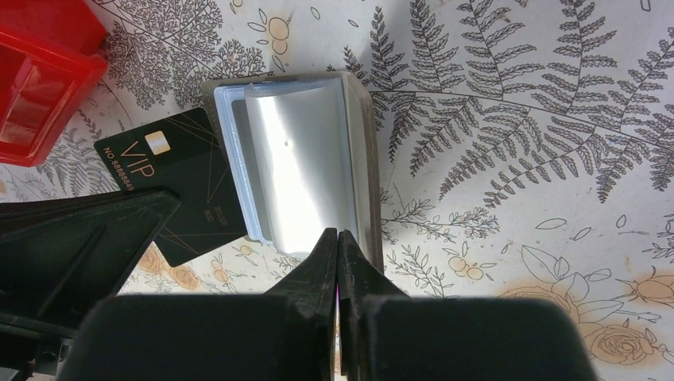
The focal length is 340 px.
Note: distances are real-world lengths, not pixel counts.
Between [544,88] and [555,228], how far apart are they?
6.5 cm

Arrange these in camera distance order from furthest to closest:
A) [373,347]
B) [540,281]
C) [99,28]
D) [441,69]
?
1. [99,28]
2. [540,281]
3. [441,69]
4. [373,347]

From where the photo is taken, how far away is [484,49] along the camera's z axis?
0.447 ft

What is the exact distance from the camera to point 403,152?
168 millimetres

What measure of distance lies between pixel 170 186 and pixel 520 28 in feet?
0.588

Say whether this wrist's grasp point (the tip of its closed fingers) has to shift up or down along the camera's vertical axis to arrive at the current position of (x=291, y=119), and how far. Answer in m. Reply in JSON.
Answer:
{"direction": "up", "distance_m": 0.051}

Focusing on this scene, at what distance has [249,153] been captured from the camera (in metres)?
0.182

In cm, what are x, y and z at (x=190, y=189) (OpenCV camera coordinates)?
(-8.3, -0.3, 19.0)

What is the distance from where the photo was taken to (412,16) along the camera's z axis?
140mm

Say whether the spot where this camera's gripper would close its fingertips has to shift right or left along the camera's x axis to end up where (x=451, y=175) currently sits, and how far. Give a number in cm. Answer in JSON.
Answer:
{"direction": "right", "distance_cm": 5.4}

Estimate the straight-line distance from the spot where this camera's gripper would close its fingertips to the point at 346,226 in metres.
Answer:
0.030

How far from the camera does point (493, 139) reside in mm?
150

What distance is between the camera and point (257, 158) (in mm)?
171

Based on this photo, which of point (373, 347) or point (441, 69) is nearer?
point (373, 347)

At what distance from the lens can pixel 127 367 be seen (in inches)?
1.17

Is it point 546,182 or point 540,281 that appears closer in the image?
point 546,182

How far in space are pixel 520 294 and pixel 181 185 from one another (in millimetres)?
190

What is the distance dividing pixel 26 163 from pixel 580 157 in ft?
1.049

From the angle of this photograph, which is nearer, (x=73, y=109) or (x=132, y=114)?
(x=73, y=109)

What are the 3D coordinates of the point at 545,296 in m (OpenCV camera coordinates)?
(0.105, 0.052, 0.175)

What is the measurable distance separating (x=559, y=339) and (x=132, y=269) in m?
0.200

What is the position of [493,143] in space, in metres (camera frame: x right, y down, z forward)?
(0.067, -0.023, 0.151)

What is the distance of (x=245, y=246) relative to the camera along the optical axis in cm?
23.9

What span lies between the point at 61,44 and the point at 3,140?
0.302ft

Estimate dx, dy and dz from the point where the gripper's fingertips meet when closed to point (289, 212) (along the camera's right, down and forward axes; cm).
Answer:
(-2.5, -0.9, 2.8)

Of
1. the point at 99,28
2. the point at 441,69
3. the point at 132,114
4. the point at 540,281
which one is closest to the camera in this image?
the point at 441,69

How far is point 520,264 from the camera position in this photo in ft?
0.564
